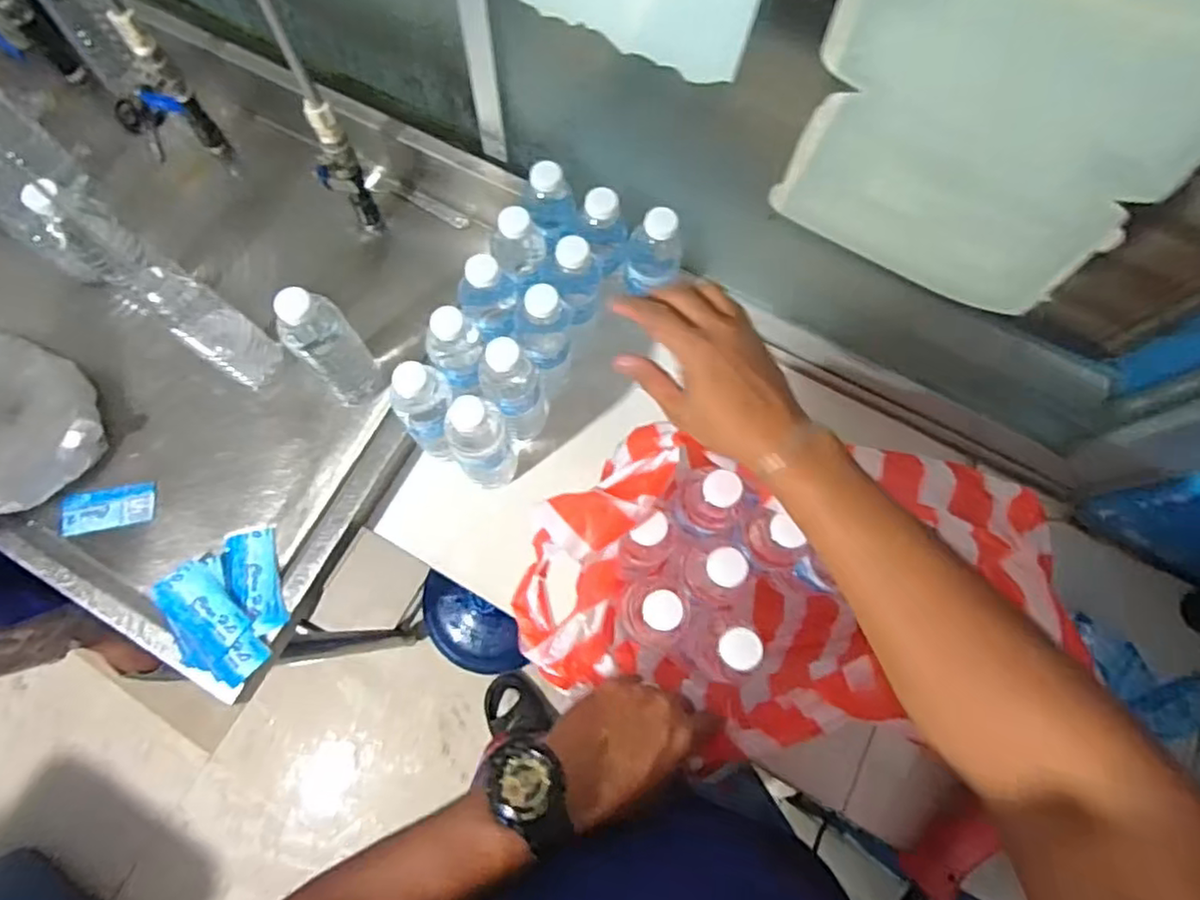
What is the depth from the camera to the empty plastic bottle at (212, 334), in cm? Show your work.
Edges: (133, 272), (272, 381)
True size across the view ≈ 18.6 cm
Size in pixels = √((272 - 133)² + (381 - 272)²) = 177 px
Focal length ≈ 650 px
Depth = focal length × true size / size in pixels = 650 × 18.6 / 177 = 68.3 cm
